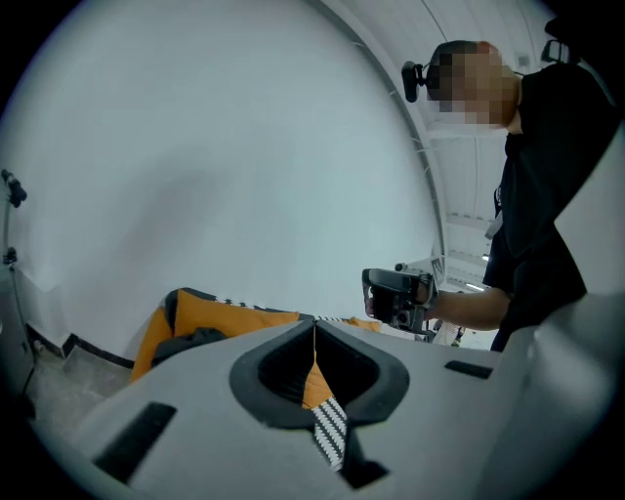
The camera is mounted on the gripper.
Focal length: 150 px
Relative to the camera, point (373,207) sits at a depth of 102cm.
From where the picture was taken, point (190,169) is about 40cm away.
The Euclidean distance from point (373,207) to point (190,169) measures 108cm.
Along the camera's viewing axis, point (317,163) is 69cm out.
